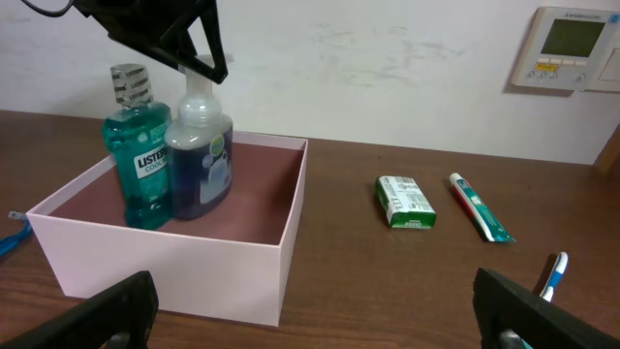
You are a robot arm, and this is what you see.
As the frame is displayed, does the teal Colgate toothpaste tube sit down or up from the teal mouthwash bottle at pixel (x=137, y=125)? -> down
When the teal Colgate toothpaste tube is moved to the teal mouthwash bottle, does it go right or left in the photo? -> left
